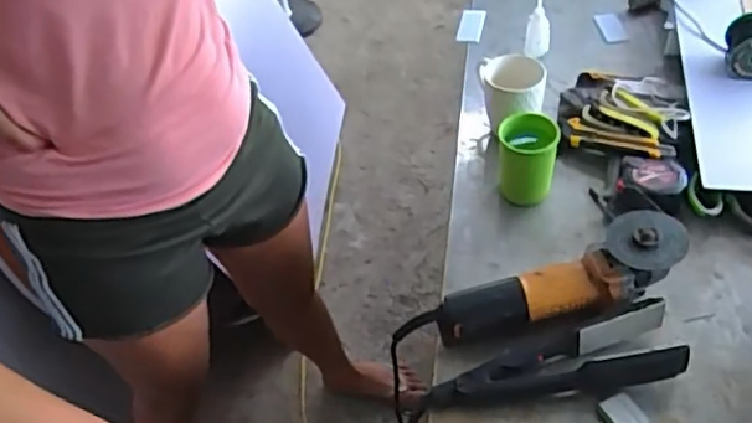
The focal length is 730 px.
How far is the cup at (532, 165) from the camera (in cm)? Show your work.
Edges: (527, 112), (527, 208)
Actual size across the view ≈ 12.5 cm
Apparent size = 208 - 112 = 96 px
Distance = focal length * actual size / apparent size = 730 * 12.5 / 96 = 95.1 cm
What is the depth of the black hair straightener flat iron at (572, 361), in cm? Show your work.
Edges: (423, 401), (661, 321)
Actual size across the view ≈ 27.2 cm
Apparent size = sqrt((661 - 423)^2 + (401 - 321)^2) = 251 px
Distance = focal length * actual size / apparent size = 730 * 27.2 / 251 = 79.1 cm
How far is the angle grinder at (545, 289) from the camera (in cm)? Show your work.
Edges: (392, 345), (669, 217)
Actual size across the view ≈ 34.4 cm
Apparent size = sqrt((669 - 392)^2 + (345 - 217)^2) = 305 px
Distance = focal length * actual size / apparent size = 730 * 34.4 / 305 = 82.3 cm
